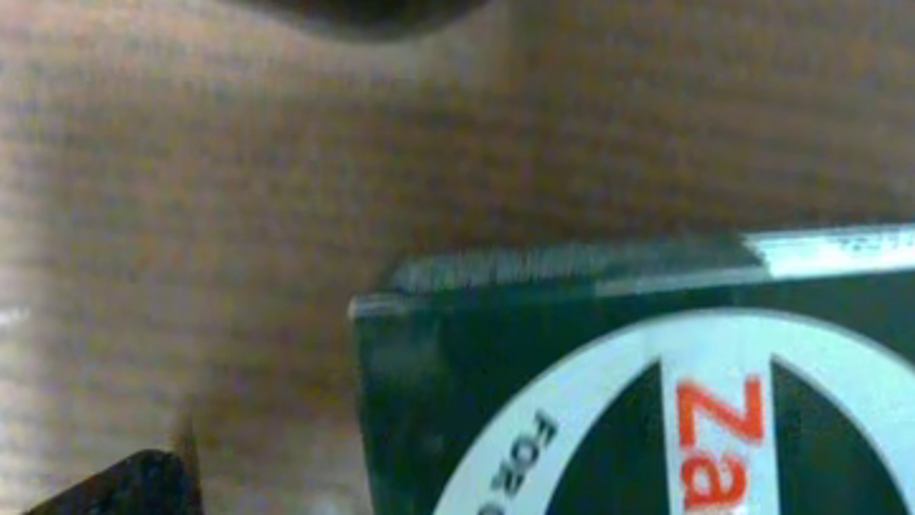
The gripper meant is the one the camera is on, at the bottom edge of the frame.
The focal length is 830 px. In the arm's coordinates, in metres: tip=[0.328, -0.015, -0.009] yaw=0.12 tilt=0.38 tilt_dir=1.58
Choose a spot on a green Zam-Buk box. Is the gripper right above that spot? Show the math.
Green Zam-Buk box: pixel (705, 427)
Going straight down, the gripper lands at: (556, 493)
Gap right in the picture ~ 0.012 m
Gap up in the picture ~ 0.016 m
Picture right, in the arm's axes = (cos(yaw), sin(yaw)) = (cos(0.12), sin(0.12)) = (0.993, 0.120)
Picture up, in the arm's axes = (-sin(yaw), cos(yaw)) = (-0.120, 0.993)
Move = gap right * picture right + gap up * picture up = 0.012 * (0.993, 0.120) + 0.016 * (-0.120, 0.993) = (0.010, 0.017) m
New position = tip + move = (0.328, -0.015) + (0.010, 0.017) = (0.338, 0.002) m
Distance to move = sqrt(0.010**2 + 0.017**2) = 0.01972 m
Lined up (within 0.02 m)? 0.01972 < 0.02, so yes
